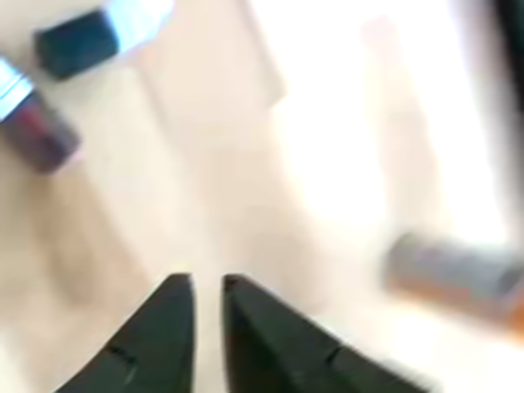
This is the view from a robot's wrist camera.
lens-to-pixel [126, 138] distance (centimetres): 20.3
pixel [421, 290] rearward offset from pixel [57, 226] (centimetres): 9.7
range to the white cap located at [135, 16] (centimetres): 18.6
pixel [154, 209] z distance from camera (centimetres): 21.2
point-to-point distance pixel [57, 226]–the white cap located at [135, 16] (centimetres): 7.8
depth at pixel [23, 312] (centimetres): 18.9
